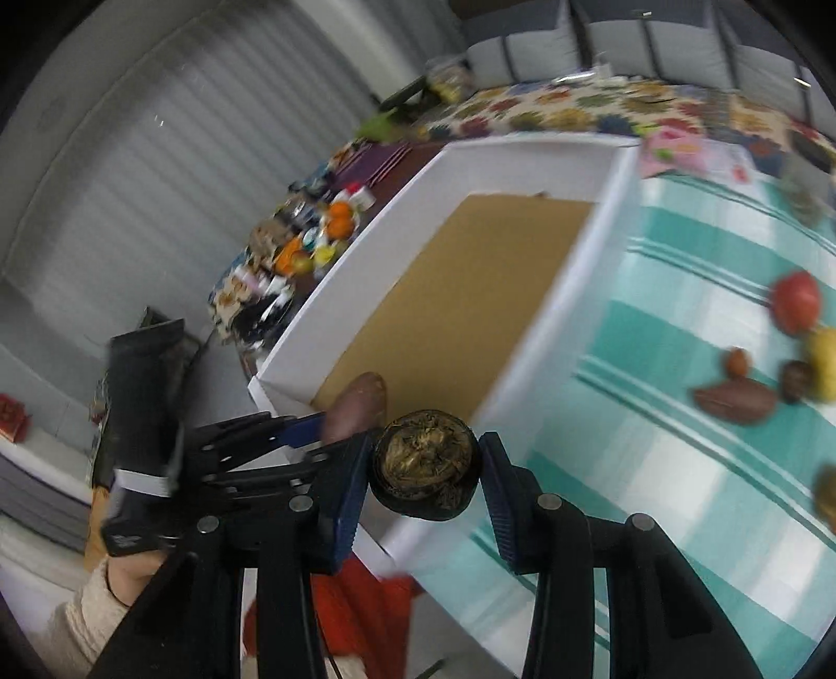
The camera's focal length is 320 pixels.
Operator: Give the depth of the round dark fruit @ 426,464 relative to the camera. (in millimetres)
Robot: 105 millimetres
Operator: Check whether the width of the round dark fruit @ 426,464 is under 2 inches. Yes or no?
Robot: yes
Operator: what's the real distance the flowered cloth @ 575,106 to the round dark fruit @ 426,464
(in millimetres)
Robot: 1071 millimetres
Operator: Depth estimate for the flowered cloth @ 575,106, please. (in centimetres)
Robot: 66.1 centimetres
